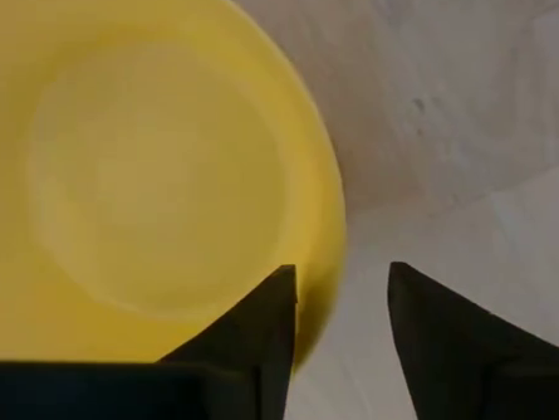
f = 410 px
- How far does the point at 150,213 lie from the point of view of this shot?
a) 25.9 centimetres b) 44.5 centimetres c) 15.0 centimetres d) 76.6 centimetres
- c
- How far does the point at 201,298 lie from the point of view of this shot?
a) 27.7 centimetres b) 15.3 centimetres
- b
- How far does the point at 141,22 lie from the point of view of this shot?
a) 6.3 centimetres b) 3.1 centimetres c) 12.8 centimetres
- c
